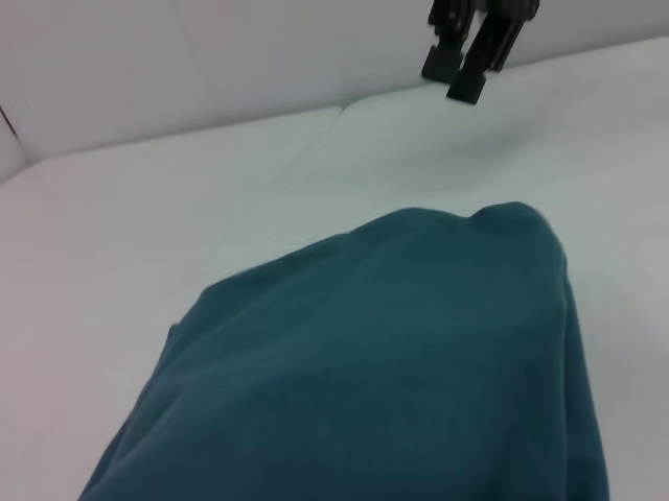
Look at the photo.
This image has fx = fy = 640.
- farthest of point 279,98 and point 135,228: point 279,98
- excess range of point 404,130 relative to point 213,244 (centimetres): 9
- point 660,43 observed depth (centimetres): 61
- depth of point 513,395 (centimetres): 22
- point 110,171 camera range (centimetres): 85
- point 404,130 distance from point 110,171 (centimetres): 42
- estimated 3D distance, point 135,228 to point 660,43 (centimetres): 54
